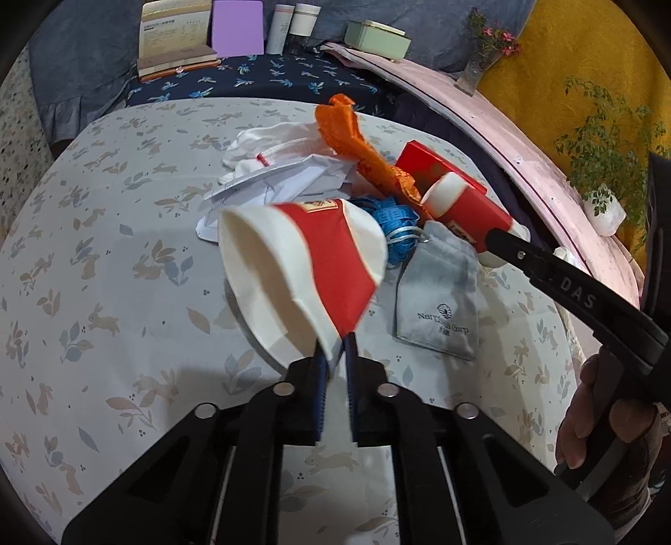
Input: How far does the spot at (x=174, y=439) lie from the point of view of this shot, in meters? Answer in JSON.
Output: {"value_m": 0.049}
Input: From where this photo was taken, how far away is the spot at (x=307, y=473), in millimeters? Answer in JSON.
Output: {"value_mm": 107}
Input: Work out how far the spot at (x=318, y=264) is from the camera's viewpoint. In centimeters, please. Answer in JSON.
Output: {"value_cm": 11.2}
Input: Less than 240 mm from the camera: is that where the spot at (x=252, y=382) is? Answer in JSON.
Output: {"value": true}
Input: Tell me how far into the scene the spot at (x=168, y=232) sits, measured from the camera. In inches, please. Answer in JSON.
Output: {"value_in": 6.2}
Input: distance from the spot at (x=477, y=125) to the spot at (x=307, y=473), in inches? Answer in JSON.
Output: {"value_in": 24.4}
